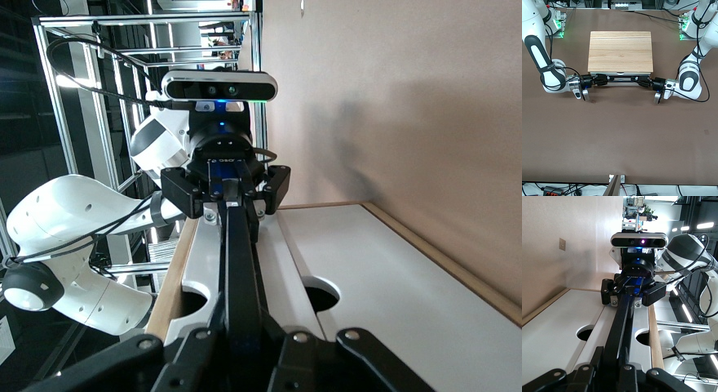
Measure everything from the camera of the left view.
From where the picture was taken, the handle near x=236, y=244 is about 17.0 centimeters away.
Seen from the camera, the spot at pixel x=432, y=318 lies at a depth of 16.5 centimeters.
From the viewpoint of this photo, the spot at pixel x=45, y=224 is 44.9 centimeters away.
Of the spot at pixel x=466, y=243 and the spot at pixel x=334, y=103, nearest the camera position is the spot at pixel x=466, y=243.
